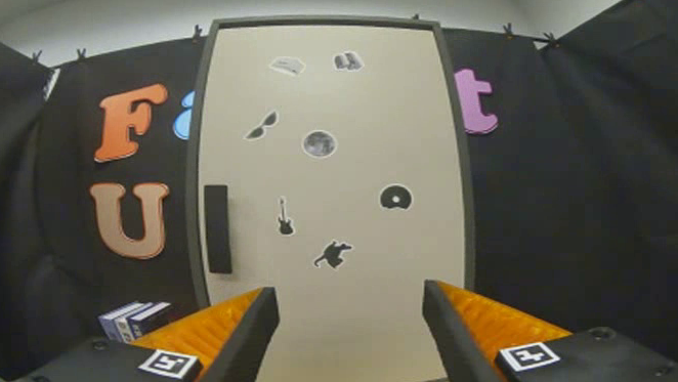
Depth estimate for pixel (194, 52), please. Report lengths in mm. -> 1035 mm
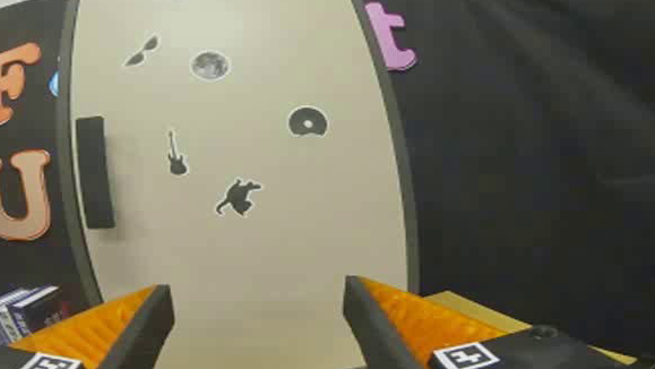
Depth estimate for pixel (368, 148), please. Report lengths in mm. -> 430 mm
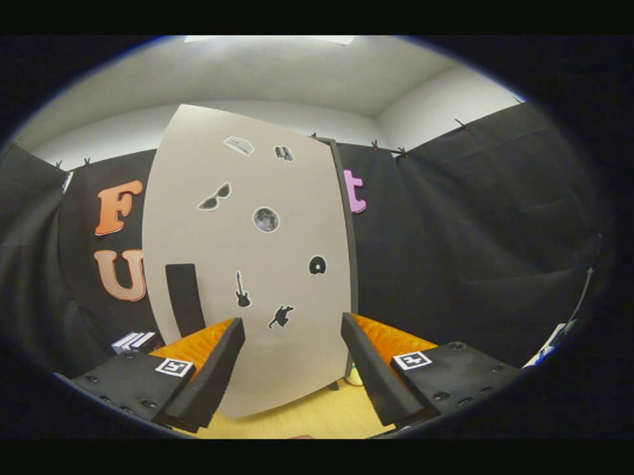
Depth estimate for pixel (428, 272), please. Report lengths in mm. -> 1091 mm
